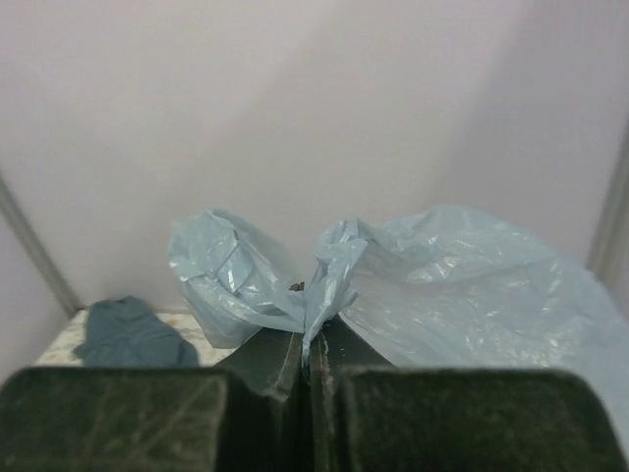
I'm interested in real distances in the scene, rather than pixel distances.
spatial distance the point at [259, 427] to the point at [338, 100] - 67.9 cm
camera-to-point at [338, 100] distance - 68.2 cm
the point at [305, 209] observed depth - 81.0 cm
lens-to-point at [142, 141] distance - 78.2 cm
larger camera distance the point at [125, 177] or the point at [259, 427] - The point at [125, 177]
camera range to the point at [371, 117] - 68.9 cm
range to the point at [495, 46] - 60.0 cm
